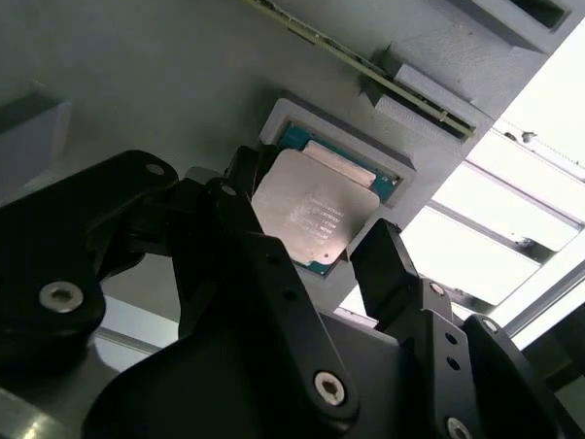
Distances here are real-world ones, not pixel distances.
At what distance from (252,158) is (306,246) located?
0.042 m

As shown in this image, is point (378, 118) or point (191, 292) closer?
point (191, 292)

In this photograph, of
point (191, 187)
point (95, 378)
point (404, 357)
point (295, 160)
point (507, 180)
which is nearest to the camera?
point (95, 378)

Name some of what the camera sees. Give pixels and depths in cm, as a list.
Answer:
- grey fixture plate (125,68): 13.5 cm
- cpu (309,211): 14.7 cm

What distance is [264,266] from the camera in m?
0.082

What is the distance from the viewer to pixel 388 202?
0.146m

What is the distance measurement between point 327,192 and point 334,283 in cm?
5.8

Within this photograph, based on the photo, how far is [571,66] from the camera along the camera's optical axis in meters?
0.138

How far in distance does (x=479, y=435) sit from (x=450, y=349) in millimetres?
22

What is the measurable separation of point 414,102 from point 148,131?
0.098 m

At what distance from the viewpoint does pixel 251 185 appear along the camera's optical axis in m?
0.125

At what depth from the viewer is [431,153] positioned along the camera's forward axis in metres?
0.149

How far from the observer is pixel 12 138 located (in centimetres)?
12.0

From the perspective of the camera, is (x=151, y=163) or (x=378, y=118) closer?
(x=151, y=163)

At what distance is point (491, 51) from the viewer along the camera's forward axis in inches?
5.05

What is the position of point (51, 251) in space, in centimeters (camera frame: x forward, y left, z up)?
(6.6, 4.2, -0.6)

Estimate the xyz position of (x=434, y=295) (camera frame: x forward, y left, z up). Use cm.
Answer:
(11.4, -4.2, -2.3)

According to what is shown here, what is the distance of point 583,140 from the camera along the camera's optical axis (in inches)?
6.01
